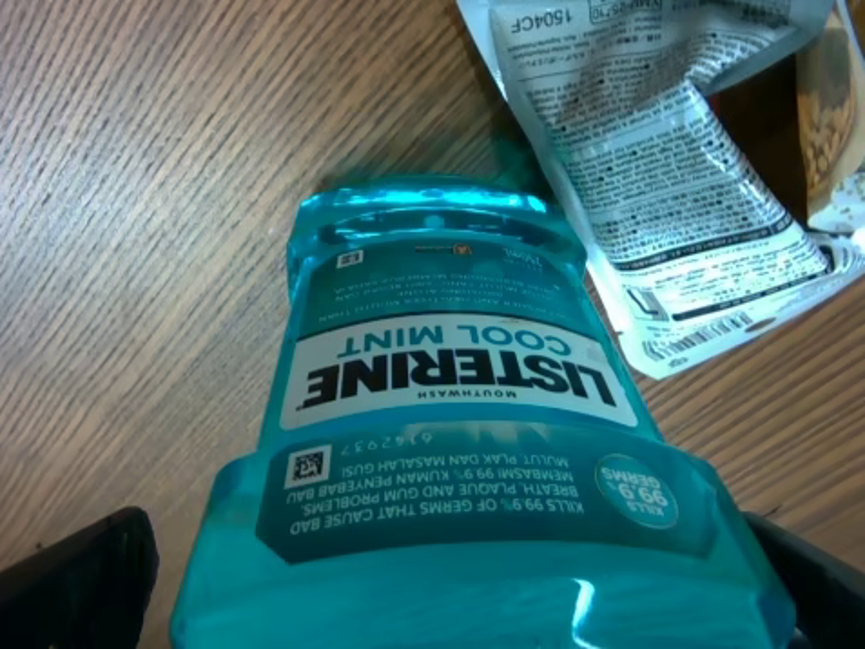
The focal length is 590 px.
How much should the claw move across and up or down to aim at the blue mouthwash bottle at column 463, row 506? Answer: Right by 0.3 centimeters, up by 2.4 centimeters
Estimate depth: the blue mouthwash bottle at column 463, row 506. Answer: 6.7 centimeters
